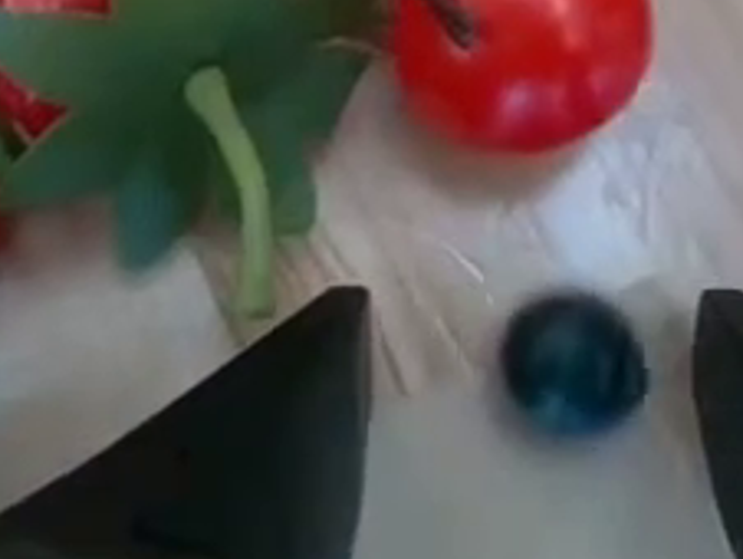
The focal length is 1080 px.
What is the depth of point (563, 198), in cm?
11.7
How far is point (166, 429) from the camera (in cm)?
7.4
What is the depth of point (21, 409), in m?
0.109
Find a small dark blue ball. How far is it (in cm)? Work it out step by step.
Position in the image: (573, 360)
Opposite edges: (549, 292), (596, 436)
Size in the image = √((596 - 549)² + (436 - 292)²) = 151 px
Real size ≈ 1.5 cm
Distance from the camera = focal length × real size / size in the image = 1080 × 1.5 / 151 = 10.7 cm
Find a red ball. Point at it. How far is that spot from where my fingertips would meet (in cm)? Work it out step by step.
Where the fingertips would meet: pixel (540, 334), depth ≈ 10.9 cm
Red ball: pixel (517, 21), depth ≈ 10.0 cm
Ahead = object depth - fingertip depth = 10.0 - 10.9 = -0.9 cm
Right of the fingertips ≈ -0.3 cm
Down from the fingertips ≈ -3.1 cm
Total distance = √(ahead² + right² + down²) = √((-0.9)² + (-0.3)² + (-3.1)²) = 3.2 cm
